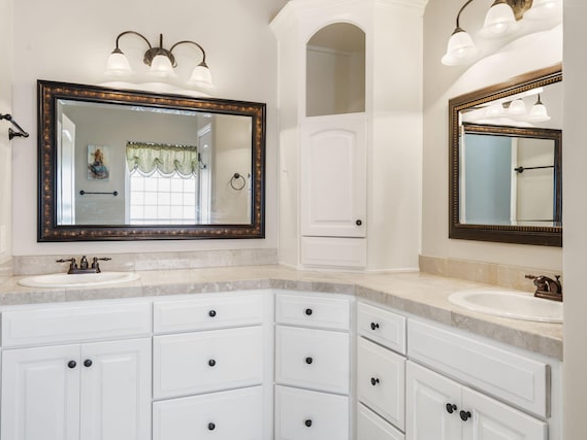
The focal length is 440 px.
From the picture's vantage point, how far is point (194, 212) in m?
2.61

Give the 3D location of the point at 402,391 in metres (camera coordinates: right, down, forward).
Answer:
(0.44, 0.69, 1.77)

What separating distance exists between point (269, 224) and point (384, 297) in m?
1.13

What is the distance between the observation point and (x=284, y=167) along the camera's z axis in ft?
8.97

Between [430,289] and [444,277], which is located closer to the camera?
[430,289]

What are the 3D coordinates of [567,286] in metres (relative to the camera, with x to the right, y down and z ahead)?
(0.70, 0.17, 1.13)

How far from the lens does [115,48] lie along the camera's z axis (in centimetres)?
241

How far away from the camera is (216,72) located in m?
2.69

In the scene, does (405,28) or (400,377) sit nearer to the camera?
(400,377)

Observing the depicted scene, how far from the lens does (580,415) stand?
108 centimetres

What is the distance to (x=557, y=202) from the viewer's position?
1.78 metres

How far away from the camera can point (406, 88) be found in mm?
2504

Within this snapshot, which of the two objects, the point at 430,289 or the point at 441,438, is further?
the point at 430,289

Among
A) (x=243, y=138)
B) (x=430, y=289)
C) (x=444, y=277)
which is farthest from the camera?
(x=243, y=138)

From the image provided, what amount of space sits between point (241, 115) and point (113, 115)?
29.5 inches

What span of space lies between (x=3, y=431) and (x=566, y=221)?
2170mm

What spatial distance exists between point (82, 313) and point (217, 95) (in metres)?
1.49

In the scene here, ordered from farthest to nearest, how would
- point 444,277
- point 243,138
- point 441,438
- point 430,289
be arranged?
point 243,138, point 444,277, point 430,289, point 441,438

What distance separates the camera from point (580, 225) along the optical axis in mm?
1088

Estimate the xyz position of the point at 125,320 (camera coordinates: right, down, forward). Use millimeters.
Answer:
(-755, 454, 1953)

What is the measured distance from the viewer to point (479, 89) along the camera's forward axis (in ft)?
7.07

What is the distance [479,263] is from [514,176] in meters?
0.45

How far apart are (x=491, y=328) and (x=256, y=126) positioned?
1.89 m
